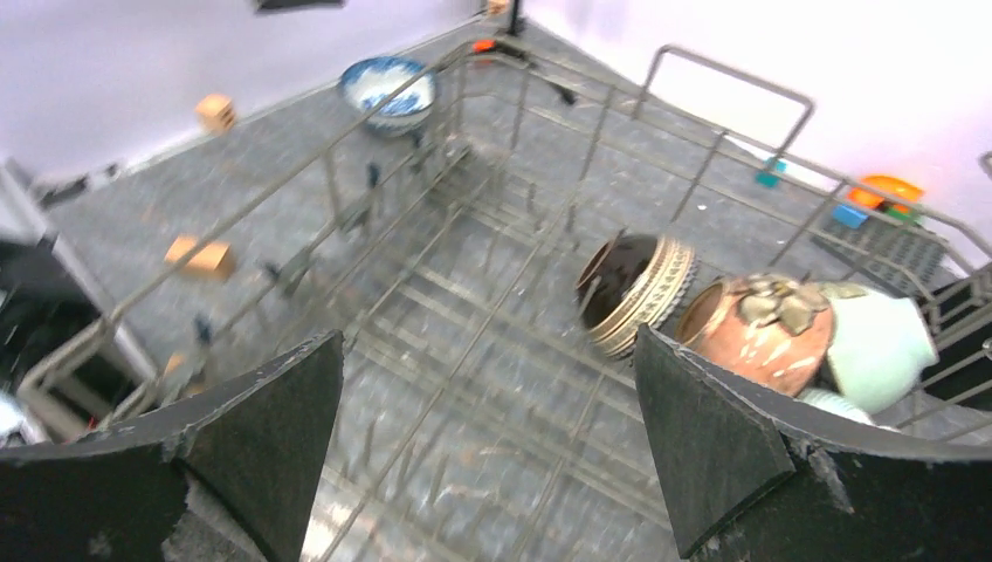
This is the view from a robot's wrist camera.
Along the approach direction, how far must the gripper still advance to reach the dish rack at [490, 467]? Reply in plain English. Projected onto the approach axis, the distance from the fingertips to the dish rack at [490, 467] comes to 61 millimeters.
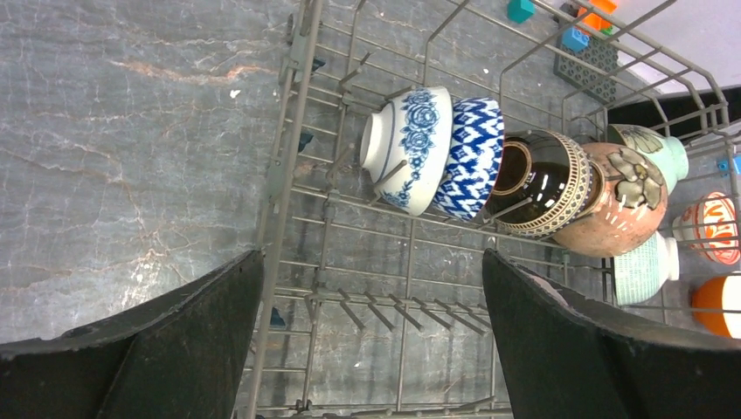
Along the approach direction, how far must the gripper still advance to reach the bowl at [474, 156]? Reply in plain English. Projected onto the approach axis, the distance from the fingertips to the bowl at [474, 156] comes to 141 millimeters.
